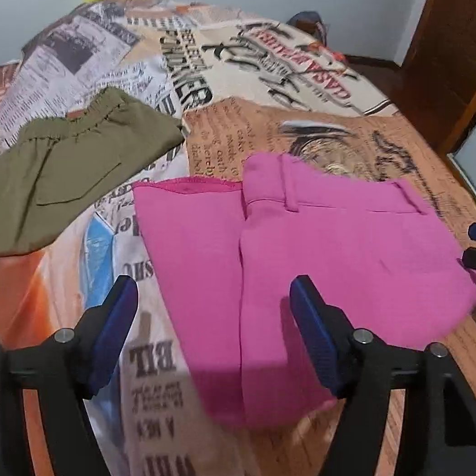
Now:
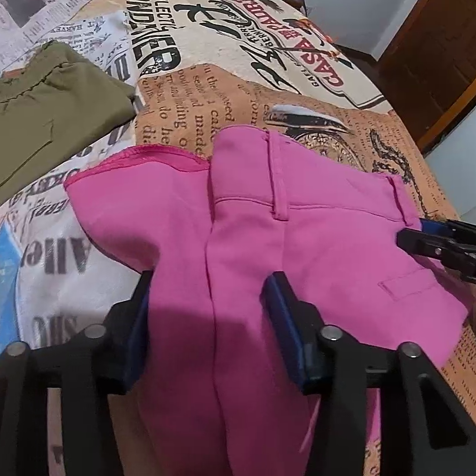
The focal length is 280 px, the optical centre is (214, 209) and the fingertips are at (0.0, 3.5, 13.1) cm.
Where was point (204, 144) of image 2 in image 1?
[234, 153]
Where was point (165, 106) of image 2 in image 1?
[205, 130]
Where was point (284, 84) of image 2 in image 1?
[297, 104]
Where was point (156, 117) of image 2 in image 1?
[199, 139]
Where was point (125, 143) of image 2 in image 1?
[180, 157]
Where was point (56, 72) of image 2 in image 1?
[115, 111]
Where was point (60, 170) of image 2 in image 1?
[133, 180]
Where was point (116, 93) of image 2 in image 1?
[168, 125]
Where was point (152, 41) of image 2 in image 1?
[189, 82]
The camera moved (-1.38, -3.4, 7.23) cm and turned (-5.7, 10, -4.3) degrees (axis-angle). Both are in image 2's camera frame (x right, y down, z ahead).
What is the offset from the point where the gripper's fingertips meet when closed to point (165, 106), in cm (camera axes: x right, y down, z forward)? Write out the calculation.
Same point in image 1: (205, 130)
Lens distortion: too large to triangulate
Estimated depth ≈ 17.2 cm
Right of the camera ≈ -3.2 cm
Down from the camera ≈ -6.7 cm
From the fingertips = (right, down, depth) − fingertips = (-3.2, -6.7, 17.2) − (0.0, 3.5, 13.1) = (-3.2, -10.2, 4.1) cm
Would the fingertips close on that exact spot? no
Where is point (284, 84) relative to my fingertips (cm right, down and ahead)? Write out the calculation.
Same point in image 1: (297, 104)
Lens distortion: too large to triangulate
Estimated depth ≈ 28.4 cm
Right of the camera ≈ 7.9 cm
Down from the camera ≈ -14.0 cm
From the fingertips = (right, down, depth) − fingertips = (7.9, -14.0, 28.4) − (0.0, 3.5, 13.1) = (7.9, -17.5, 15.3) cm
Would the fingertips close on that exact spot? no
